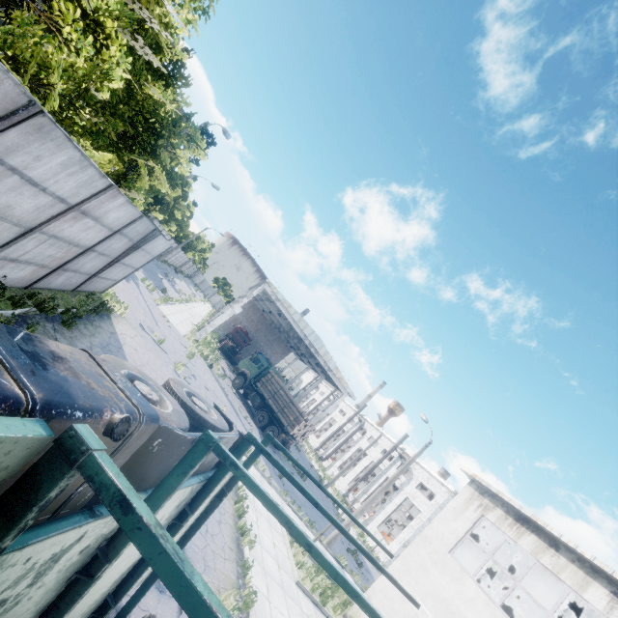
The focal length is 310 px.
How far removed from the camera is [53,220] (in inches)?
253

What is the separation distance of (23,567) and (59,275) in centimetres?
1027

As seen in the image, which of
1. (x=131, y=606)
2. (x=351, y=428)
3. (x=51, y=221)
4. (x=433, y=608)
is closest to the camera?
(x=131, y=606)

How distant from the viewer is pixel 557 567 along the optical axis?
1008 cm

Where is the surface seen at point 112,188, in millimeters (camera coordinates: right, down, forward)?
(-4280, -2619, 6730)

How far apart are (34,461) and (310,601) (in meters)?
13.6

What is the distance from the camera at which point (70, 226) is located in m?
7.25

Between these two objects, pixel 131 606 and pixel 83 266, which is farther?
pixel 83 266

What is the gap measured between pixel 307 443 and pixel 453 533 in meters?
44.7

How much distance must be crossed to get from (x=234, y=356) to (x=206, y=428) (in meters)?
35.0

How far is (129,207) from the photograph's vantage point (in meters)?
8.32

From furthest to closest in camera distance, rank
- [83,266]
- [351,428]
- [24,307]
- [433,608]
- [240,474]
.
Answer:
[351,428], [433,608], [83,266], [24,307], [240,474]

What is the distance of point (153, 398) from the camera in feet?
11.4

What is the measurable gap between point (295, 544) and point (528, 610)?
12.3m

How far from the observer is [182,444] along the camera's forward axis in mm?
3109

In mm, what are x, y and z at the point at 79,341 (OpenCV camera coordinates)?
(-6877, 970, 9266)

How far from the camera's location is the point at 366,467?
46406 millimetres

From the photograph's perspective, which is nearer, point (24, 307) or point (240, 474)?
point (240, 474)

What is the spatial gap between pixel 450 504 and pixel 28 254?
58.0ft

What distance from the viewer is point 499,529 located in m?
12.0

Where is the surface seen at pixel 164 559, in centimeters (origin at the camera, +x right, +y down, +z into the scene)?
(-49, 85, 104)

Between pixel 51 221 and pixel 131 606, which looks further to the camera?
pixel 51 221

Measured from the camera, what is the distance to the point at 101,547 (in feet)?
7.43
